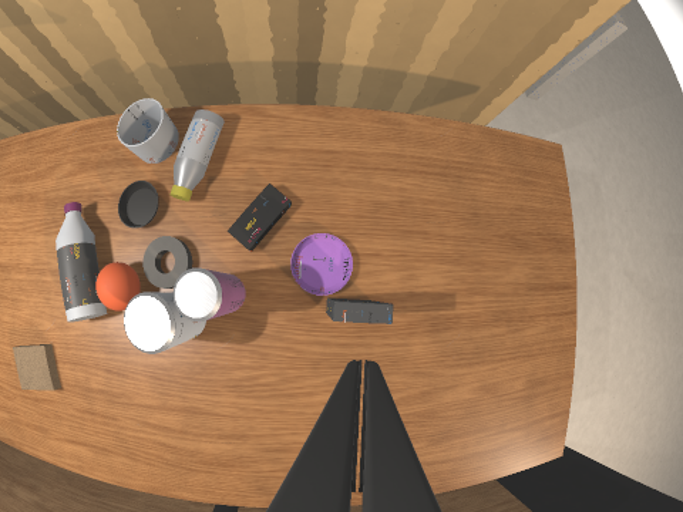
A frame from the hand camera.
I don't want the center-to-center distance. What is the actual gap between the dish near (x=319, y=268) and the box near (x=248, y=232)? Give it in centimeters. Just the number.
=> 4.4
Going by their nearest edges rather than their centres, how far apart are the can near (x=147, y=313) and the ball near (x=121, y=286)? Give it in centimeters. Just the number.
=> 3.6
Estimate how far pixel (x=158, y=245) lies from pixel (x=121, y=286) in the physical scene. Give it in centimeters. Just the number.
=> 7.9
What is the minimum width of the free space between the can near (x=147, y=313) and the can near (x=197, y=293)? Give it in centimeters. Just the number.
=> 1.1
